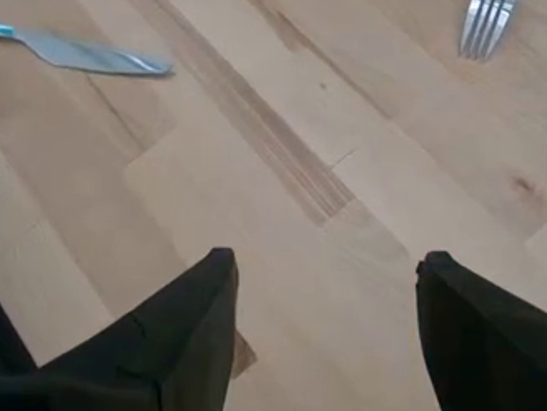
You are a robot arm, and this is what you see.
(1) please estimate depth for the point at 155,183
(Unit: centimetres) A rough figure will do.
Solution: 31 cm.
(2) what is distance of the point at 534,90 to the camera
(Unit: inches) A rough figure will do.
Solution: Roughly 12 in from the viewpoint.
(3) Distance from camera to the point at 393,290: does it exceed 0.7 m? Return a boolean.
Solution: False
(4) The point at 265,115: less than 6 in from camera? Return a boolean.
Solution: False
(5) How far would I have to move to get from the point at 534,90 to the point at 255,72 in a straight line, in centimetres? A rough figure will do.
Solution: Straight line: 16 cm.
